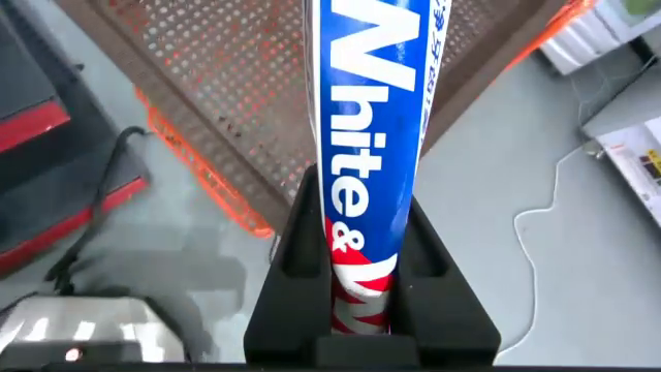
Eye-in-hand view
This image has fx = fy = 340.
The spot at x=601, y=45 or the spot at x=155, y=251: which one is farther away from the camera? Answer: spot at x=601, y=45
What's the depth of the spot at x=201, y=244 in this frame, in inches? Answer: 35.7
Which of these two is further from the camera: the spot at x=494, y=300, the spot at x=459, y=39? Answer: spot at x=494, y=300
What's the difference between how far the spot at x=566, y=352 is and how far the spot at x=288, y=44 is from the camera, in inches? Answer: 28.3
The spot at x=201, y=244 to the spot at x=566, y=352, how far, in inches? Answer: 46.4
